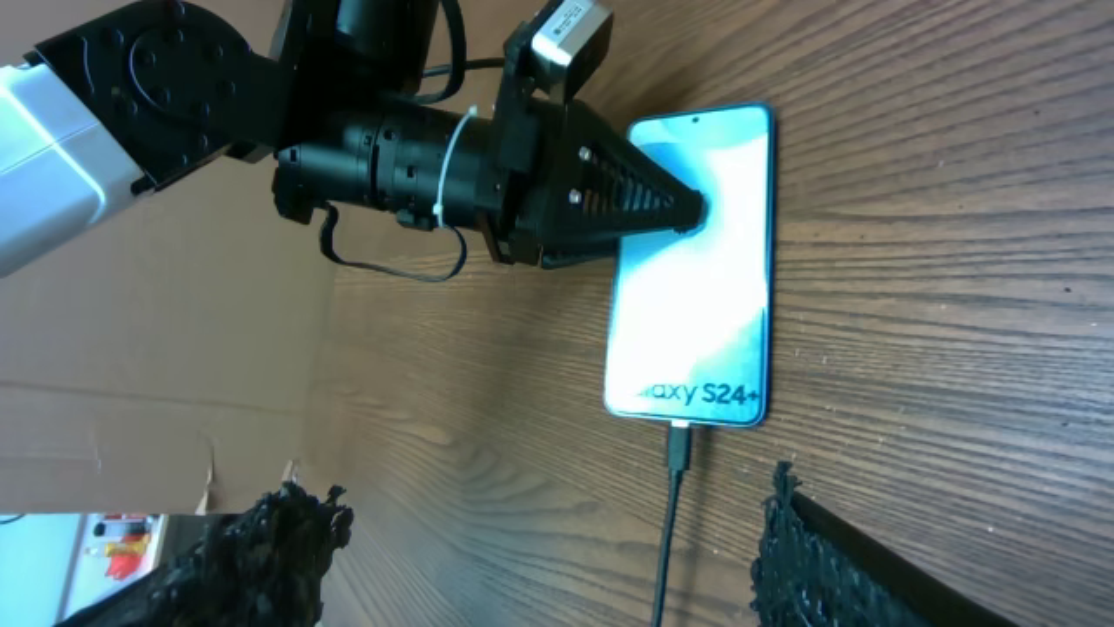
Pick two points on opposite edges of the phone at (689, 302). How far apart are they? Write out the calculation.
Actual size ≈ 16.3 cm
Edge pixels: (685, 419), (696, 112)
Size in pixels = √((696 - 685)² + (419 - 112)²) = 307 px
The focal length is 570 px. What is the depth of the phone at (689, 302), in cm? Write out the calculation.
Distance = focal length · actual size / size in pixels = 570 · 16.3 / 307 = 30.3 cm
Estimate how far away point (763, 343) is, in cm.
25.7
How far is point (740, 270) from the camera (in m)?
0.271
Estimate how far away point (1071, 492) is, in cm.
17.1
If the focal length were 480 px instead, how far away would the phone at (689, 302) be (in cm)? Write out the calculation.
Distance = focal length · actual size / size in pixels = 480 · 16.3 / 307 = 25.5 cm
